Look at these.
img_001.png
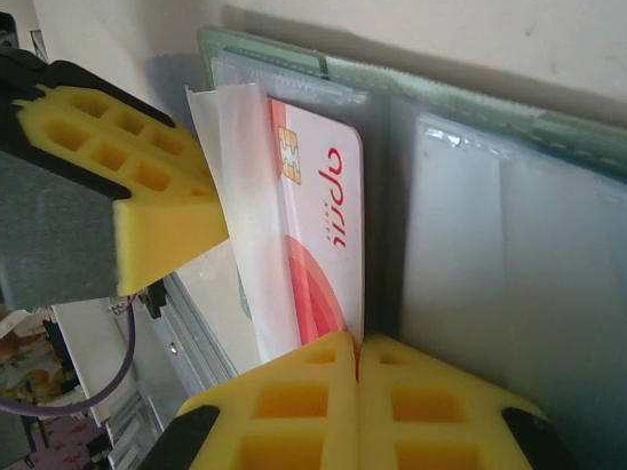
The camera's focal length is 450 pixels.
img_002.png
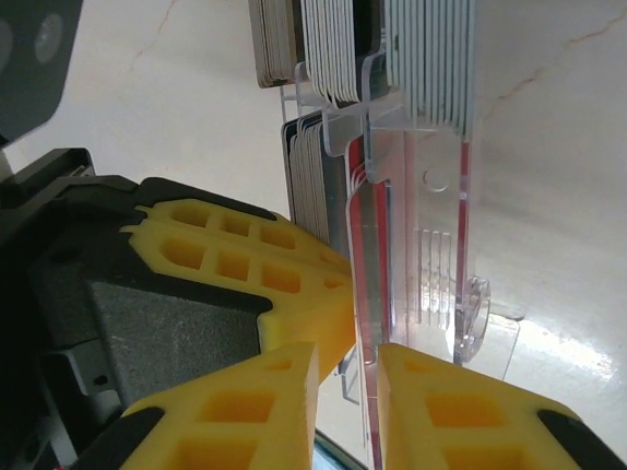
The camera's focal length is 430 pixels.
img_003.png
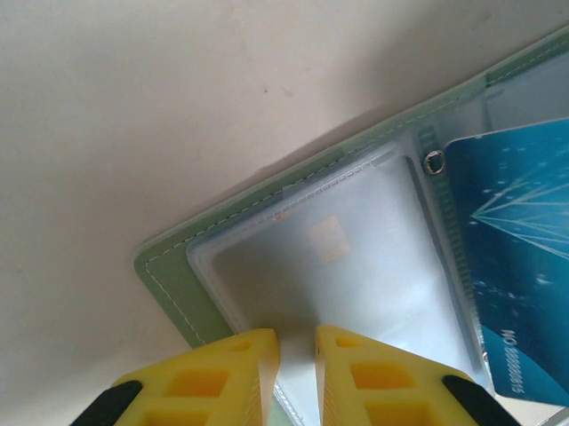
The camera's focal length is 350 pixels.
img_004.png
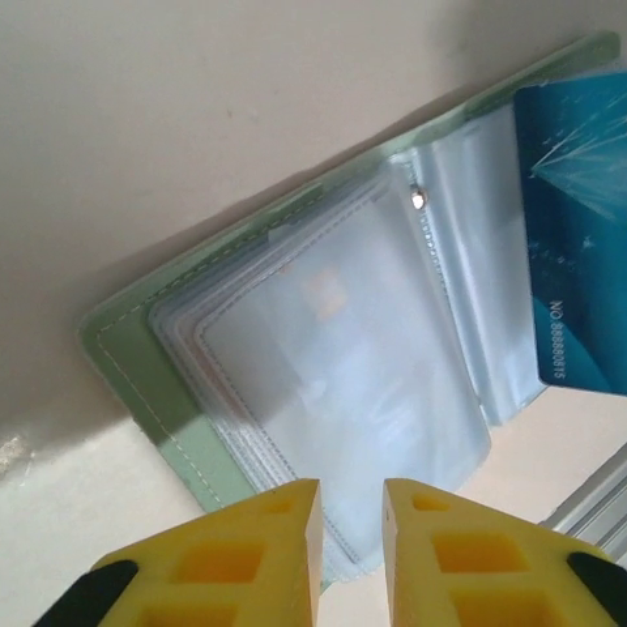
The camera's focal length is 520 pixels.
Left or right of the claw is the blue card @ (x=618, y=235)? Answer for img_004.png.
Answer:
Right, that's it.
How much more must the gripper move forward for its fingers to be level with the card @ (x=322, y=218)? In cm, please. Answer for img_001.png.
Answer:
Around 1.0 centimeters to go.
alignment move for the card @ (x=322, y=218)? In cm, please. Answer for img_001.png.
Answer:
Move the gripper 0.8 centimeters to the left and 2.7 centimeters up.
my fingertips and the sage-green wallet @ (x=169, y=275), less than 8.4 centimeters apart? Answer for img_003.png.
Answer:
yes
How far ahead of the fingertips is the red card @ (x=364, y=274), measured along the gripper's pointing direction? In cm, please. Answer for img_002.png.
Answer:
I'd say 1.9 centimeters.
